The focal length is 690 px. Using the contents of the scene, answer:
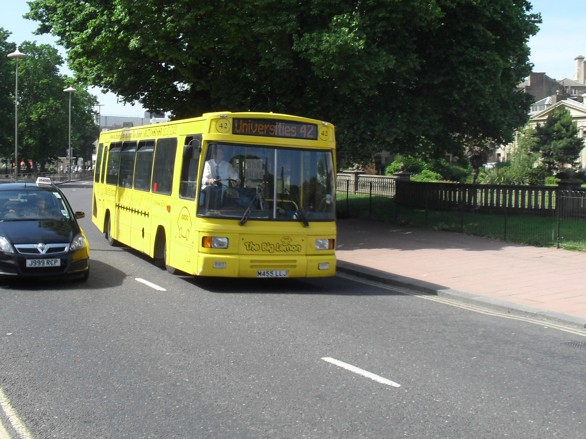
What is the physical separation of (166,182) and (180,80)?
11033 millimetres

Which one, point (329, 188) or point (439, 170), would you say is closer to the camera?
point (329, 188)

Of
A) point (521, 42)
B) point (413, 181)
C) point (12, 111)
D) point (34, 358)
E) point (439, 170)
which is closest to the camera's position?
point (34, 358)

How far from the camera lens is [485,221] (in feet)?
67.6

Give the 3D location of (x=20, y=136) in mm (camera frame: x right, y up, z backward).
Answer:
(-29490, 9005, -74147)

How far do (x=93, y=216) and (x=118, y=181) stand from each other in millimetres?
4507

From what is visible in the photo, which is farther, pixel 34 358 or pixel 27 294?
pixel 27 294

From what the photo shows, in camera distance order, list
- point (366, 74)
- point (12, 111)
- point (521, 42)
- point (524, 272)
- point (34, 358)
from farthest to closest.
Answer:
1. point (12, 111)
2. point (521, 42)
3. point (366, 74)
4. point (524, 272)
5. point (34, 358)

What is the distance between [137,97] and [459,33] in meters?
12.1

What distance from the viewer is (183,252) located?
11781 millimetres

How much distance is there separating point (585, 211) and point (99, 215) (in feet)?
42.6

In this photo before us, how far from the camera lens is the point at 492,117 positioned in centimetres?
1980

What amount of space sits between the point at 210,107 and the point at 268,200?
13639 mm

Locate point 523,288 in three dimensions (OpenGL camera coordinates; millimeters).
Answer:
(3942, -1180, -11897)

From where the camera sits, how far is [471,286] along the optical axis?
39.7 ft

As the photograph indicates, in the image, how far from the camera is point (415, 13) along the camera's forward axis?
1754 cm

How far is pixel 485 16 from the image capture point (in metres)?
19.1

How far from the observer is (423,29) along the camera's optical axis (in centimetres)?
1943

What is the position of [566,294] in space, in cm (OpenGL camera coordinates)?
(446, -122, -1135)

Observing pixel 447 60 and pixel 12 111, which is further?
pixel 12 111

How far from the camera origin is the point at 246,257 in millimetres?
11129

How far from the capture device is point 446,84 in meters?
19.4

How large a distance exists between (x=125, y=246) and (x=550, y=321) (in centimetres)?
1123
